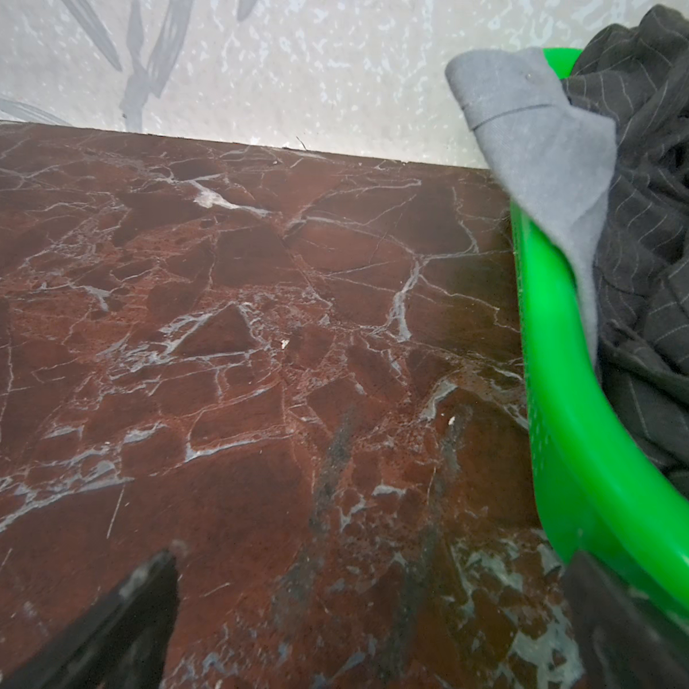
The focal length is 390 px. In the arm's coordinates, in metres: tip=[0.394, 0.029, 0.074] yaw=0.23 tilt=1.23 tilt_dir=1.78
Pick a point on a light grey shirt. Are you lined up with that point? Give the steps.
Light grey shirt: pixel (545, 155)
Where the gripper would land, going straight down: (353, 625)
Gap right in the picture ≈ 0.061 m
Gap up in the picture ≈ 0.108 m
Picture right, in the arm's axes = (cos(yaw), sin(yaw)) = (cos(0.23), sin(0.23)) = (0.974, 0.228)
Picture up, in the arm's axes = (-sin(yaw), cos(yaw)) = (-0.228, 0.974)
Move = gap right × picture right + gap up × picture up = 0.061 × (0.974, 0.228) + 0.108 × (-0.228, 0.974) = (0.035, 0.119) m
New position = tip + move = (0.394, 0.029) + (0.035, 0.119) = (0.429, 0.148) m
Distance to move = √(0.035² + 0.119²) = 0.124 m
Lined up (within 0.02 m)? 0.124 ≥ 0.02, so no
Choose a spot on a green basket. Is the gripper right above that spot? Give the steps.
Green basket: pixel (606, 477)
Where the gripper would land, going straight down: (353, 625)
Gap right in the picture ≈ 0.058 m
Gap up in the picture ≈ 0.013 m
Picture right, in the arm's axes = (cos(yaw), sin(yaw)) = (cos(0.23), sin(0.23)) = (0.974, 0.228)
Picture up, in the arm's axes = (-sin(yaw), cos(yaw)) = (-0.228, 0.974)
Move = gap right × picture right + gap up × picture up = 0.058 × (0.974, 0.228) + 0.013 × (-0.228, 0.974) = (0.054, 0.026) m
New position = tip + move = (0.394, 0.029) + (0.054, 0.026) = (0.448, 0.055) m
Distance to move = √(0.054² + 0.026²) = 0.060 m
Lined up (within 0.02 m)? 0.060 ≥ 0.02, so no
